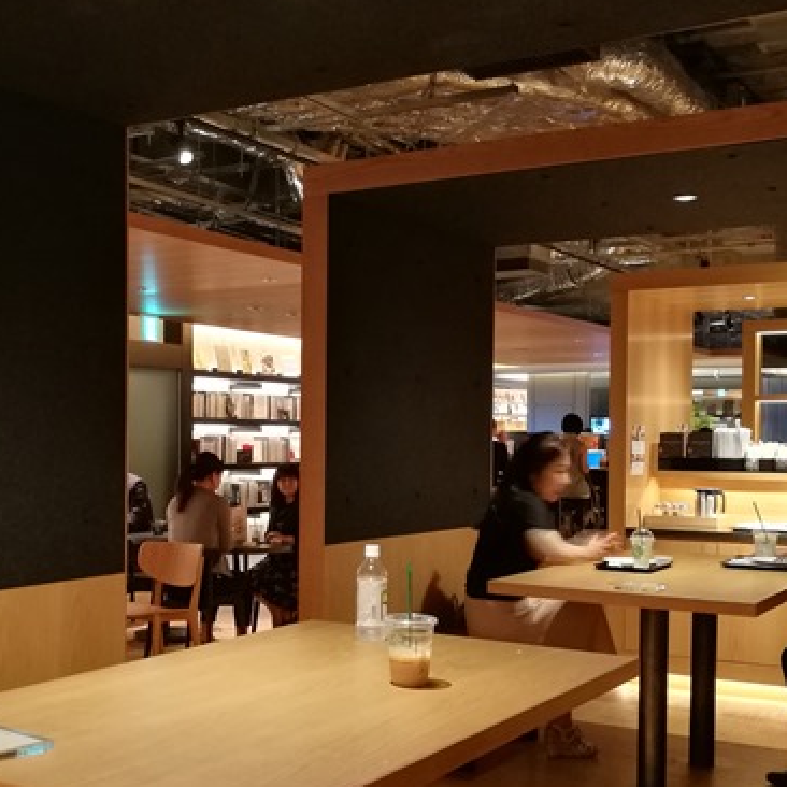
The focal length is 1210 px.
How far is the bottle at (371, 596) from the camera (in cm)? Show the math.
Endpoints: (371, 543), (371, 638)
Physical size: about 21.6 cm
Size in pixels = 638 - 543 = 95 px
Depth = focal length * physical size / size in pixels = 1210 * 21.6 / 95 = 275.1 cm
